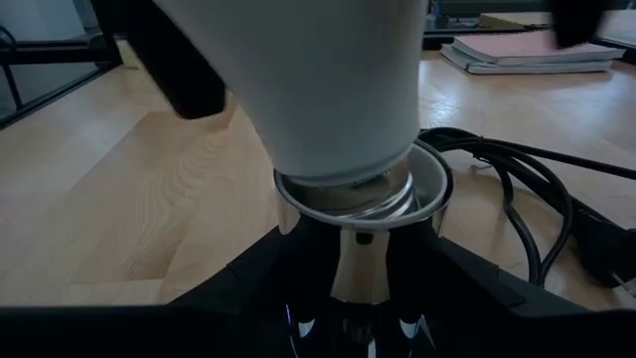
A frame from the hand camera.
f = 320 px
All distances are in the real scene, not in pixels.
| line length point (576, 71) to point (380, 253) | 48.1 cm |
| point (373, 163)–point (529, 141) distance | 24.5 cm |
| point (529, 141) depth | 25.5 cm |
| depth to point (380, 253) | 7.6 cm |
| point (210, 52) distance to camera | 5.7 cm |
